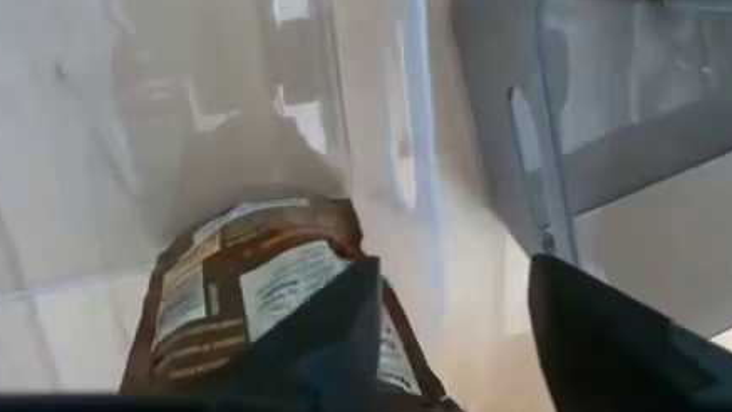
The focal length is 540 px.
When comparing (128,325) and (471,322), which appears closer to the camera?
(128,325)

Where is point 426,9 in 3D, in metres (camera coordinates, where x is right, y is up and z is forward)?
(0.023, 0.075, 0.202)

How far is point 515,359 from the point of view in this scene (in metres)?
0.278

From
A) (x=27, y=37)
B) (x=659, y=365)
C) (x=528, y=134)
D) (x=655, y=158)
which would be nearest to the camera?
(x=659, y=365)

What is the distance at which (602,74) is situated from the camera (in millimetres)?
225

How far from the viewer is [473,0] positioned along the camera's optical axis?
17.8 cm

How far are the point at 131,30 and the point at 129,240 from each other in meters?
0.077

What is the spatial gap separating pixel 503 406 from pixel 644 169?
0.142m

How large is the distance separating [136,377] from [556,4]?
0.633ft

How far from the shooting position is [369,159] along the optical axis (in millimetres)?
220

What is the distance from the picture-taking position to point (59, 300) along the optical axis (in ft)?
0.704

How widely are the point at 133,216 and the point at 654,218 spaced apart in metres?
0.221

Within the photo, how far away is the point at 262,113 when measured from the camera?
0.204 m

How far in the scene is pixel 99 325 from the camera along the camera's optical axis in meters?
0.222

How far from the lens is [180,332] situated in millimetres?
150

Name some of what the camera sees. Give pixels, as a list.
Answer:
- clear plastic bin [87, 104]

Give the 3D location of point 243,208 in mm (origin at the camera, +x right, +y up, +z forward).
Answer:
(-44, -1, 202)

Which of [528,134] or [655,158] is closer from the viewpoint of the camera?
[528,134]
